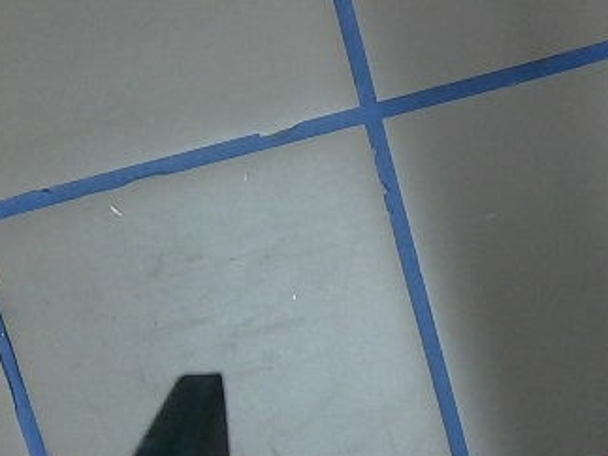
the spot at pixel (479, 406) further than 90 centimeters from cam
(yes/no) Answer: No
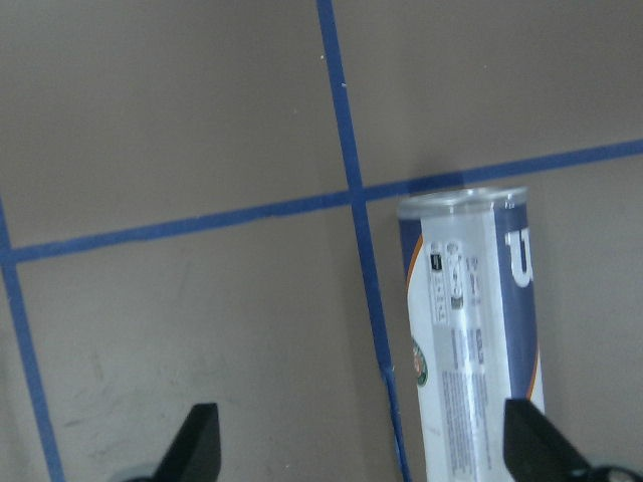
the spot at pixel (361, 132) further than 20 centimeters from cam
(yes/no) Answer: Yes
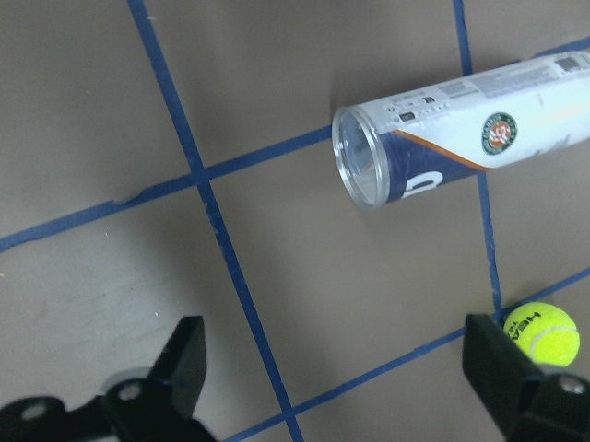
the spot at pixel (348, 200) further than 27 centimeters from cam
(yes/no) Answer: Yes
